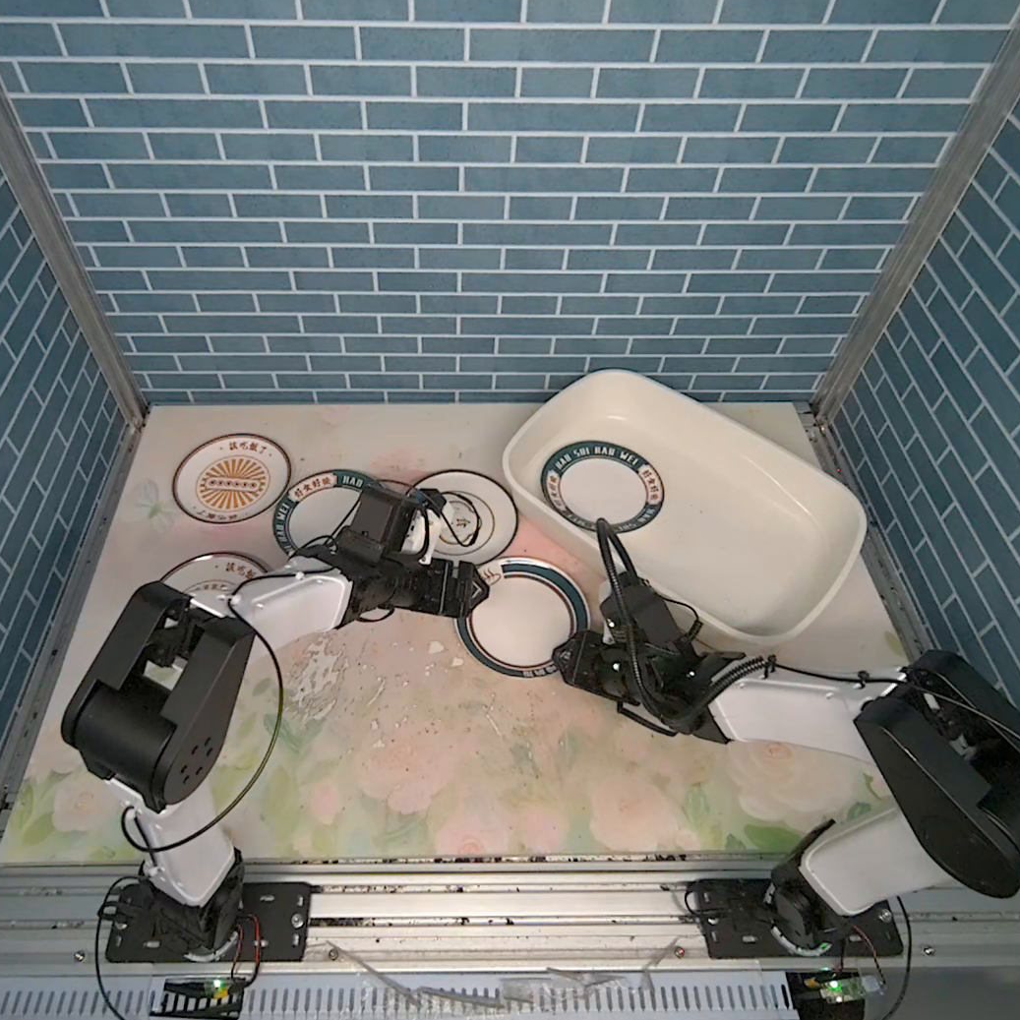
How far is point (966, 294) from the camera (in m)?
0.938
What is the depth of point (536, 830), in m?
0.814
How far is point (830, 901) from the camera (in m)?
0.630
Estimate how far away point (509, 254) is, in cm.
105.0
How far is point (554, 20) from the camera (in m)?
0.811
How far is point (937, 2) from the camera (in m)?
0.808
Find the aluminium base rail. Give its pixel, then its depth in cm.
(11, 949), 74.7 cm
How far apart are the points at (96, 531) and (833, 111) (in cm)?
118.5
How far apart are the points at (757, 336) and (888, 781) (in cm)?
82.6
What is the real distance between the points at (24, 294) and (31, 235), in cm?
8.6
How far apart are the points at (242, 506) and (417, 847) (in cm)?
54.4
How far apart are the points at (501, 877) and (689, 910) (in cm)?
19.8
